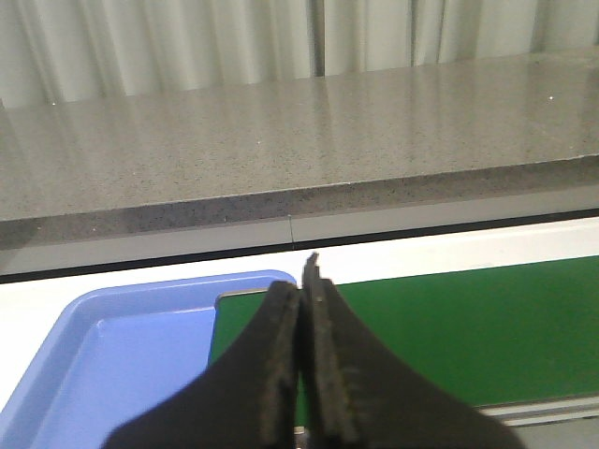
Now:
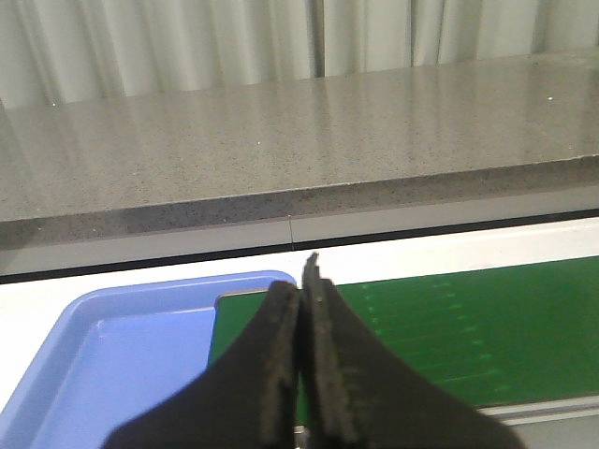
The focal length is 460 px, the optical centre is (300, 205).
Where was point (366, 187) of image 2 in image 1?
[366, 186]
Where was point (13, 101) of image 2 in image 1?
[13, 100]
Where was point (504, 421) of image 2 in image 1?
[505, 421]
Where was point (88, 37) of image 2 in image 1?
[88, 37]
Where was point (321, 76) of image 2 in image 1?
[321, 75]
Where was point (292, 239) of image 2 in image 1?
[292, 239]
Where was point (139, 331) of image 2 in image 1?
[139, 331]
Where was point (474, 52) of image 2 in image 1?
[474, 52]
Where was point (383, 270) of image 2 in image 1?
[383, 270]
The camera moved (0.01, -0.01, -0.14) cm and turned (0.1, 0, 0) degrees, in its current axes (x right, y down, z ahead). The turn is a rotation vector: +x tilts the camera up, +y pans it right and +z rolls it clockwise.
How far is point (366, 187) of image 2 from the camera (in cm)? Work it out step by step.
Same point in image 1: (366, 186)
Lens distortion: small
With the camera's turn undone = (366, 186) rotated by (-0.1, 0, 0) degrees = (366, 187)
Disparity in x = 366 − 366 = 0 px, too small to triangulate
Depth by eye ≈ 60.2 cm
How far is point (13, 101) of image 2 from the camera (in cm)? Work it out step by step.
Same point in image 1: (13, 100)
Lens distortion: small
With the camera's turn undone = (13, 100) rotated by (-0.1, 0, 0) degrees = (13, 101)
Disparity in x = 13 − 13 = 0 px, too small to triangulate
Depth by eye ≈ 112.6 cm
